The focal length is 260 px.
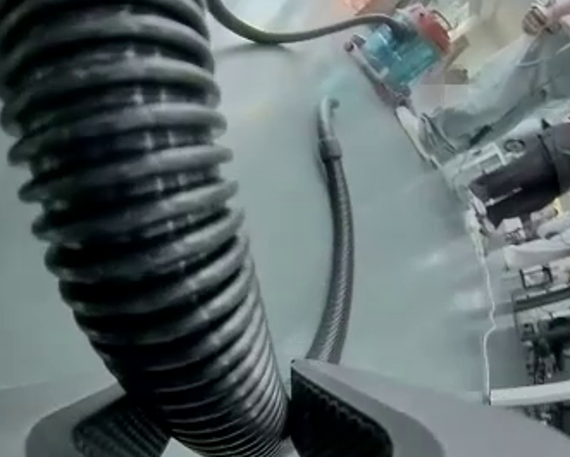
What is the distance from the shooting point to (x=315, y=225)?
52.4 centimetres

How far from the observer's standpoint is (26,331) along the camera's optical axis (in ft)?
0.59

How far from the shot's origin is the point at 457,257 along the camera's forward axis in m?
1.11

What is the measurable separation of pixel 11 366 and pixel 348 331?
1.683ft

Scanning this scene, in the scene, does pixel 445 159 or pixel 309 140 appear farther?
pixel 445 159

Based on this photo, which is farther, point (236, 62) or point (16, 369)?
point (236, 62)

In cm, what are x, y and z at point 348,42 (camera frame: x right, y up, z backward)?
(36.8, 98.0, -123.6)

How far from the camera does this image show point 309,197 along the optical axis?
0.54m

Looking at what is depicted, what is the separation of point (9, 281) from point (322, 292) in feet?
1.53

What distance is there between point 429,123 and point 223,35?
103.0 cm

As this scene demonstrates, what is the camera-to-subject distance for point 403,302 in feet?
2.13

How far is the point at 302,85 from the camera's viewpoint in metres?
0.73

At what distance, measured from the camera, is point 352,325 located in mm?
491

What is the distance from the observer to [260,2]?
88.3 cm

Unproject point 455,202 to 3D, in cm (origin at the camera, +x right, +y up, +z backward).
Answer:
(101.7, 15.4, -146.2)

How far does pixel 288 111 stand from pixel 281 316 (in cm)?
48.4

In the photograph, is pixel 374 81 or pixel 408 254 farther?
pixel 374 81
